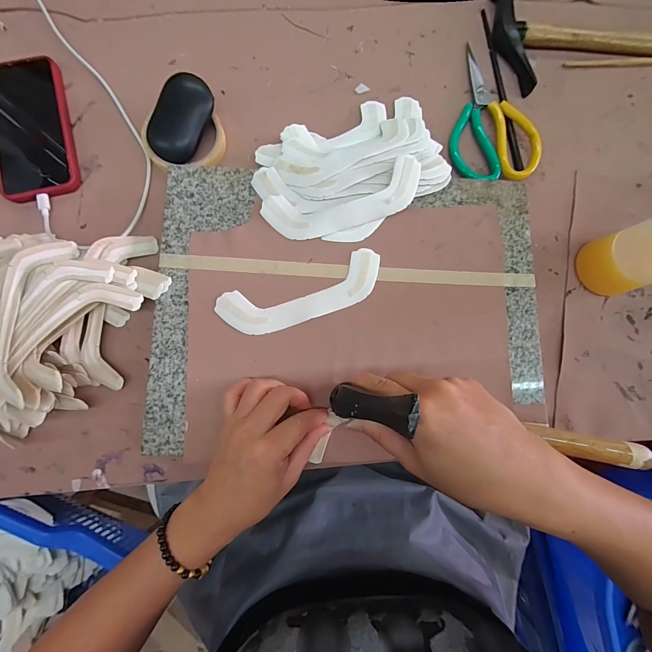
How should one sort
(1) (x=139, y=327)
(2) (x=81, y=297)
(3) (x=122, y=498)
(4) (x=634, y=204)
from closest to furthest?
(2) (x=81, y=297) → (1) (x=139, y=327) → (4) (x=634, y=204) → (3) (x=122, y=498)

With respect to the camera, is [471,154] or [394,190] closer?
[394,190]

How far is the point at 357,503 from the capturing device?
14.06 inches

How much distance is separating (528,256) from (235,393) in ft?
1.09

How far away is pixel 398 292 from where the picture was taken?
1.106 ft

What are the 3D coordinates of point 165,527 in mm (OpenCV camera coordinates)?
(-131, 164, 262)

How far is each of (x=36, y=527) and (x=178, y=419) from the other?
0.27 metres

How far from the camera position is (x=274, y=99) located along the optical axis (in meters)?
0.39

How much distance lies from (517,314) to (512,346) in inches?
1.33

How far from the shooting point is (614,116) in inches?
15.96

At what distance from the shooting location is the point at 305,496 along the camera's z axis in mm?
359

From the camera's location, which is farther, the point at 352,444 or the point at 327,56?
the point at 327,56

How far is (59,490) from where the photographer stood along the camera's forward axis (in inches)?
12.51

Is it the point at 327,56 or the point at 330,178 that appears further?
the point at 327,56

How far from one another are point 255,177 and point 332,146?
91mm

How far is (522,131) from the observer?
1.268 ft

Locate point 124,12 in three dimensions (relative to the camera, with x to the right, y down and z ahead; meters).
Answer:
(-0.243, -0.379, 0.388)

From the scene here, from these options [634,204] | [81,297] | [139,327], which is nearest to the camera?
[81,297]

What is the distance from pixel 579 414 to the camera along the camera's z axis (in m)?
0.35

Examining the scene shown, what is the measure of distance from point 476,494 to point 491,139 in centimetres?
39.6

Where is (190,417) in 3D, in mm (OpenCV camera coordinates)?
(-129, 87, 306)

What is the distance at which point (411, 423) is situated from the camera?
0.17 metres

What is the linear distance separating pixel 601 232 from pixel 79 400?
1.935 feet
